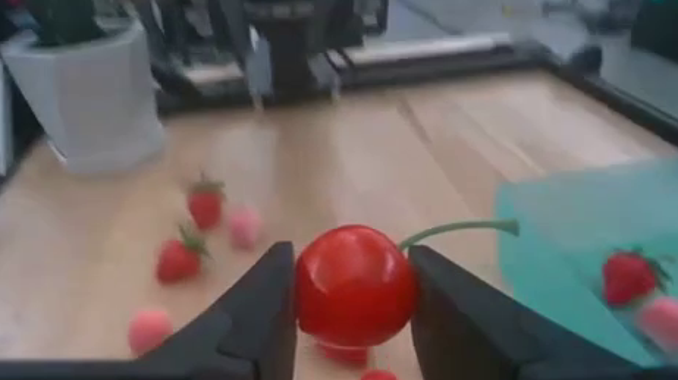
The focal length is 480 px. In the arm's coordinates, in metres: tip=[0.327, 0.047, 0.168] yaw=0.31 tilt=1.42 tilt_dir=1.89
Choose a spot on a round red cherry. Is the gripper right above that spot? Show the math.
Round red cherry: at (355, 288)
Where the gripper would land: (347, 279)
Error right in the picture ≈ 0.000 m
Error up in the picture ≈ -0.015 m
Picture right, in the arm's axes = (cos(yaw), sin(yaw)) = (cos(0.31), sin(0.31)) = (0.952, 0.305)
Picture up, in the arm's axes = (-sin(yaw), cos(yaw)) = (-0.305, 0.952)
Move = error right × picture right + error up × picture up = 0.000 × (0.952, 0.305) + (-0.015) × (-0.305, 0.952) = (0.005, -0.014) m
New position = tip + move = (0.327, 0.047) + (0.005, -0.014) = (0.332, 0.033) m
Distance to move = √(0.005² + (-0.014)²) = 0.015 m
Lined up (within 0.02 m)? 0.015 < 0.02, so yes
